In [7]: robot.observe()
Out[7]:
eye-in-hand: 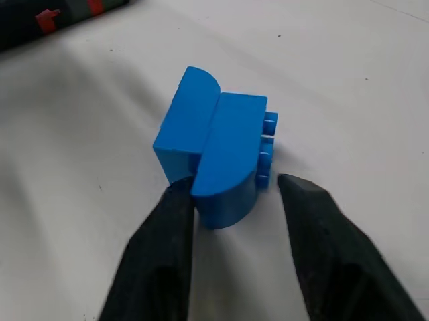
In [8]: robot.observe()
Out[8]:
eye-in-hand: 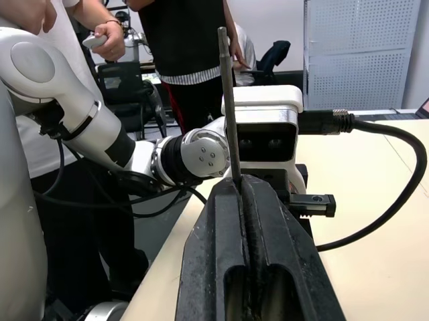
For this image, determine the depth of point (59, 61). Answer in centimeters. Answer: 26.0
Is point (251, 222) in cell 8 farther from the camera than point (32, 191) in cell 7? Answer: no
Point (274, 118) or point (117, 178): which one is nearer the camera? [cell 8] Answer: point (274, 118)
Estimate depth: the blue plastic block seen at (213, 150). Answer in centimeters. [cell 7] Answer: 9.0
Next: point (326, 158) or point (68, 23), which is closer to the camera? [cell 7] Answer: point (326, 158)
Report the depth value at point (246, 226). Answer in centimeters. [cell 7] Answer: 10.3
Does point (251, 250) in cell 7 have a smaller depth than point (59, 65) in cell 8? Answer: yes
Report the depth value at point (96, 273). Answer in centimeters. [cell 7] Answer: 9.8
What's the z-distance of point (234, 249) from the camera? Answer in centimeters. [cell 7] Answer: 9.8
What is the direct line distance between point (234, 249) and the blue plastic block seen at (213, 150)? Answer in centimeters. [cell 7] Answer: 3.9
